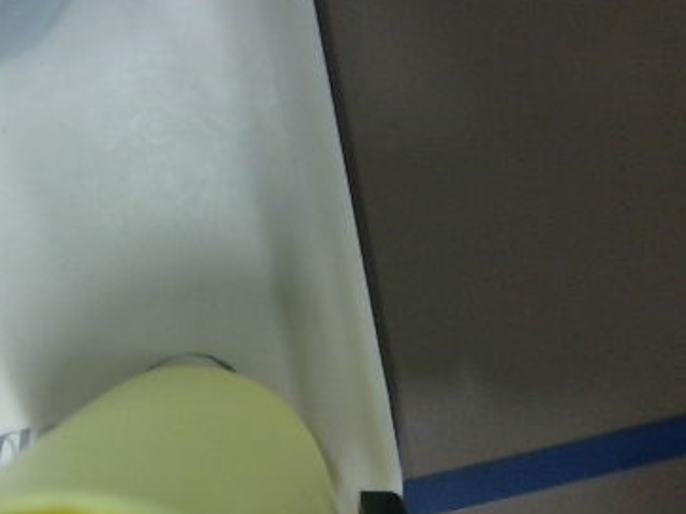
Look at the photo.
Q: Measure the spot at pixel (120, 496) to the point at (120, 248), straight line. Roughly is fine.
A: Around 6cm.
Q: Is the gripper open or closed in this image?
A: It cannot be determined, as the gripper's jaws are not clearly visible.
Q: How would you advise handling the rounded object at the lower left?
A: It should be grasped gently by its sides, with only as much force as is needed to hold it securely.
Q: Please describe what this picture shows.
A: The picture shows a rounded pale yellow object over a whitish sheet-like surface, beside a dark brownish-grey surface crossed by a blue stripe.
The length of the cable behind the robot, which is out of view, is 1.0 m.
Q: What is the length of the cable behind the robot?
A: 1.0 m
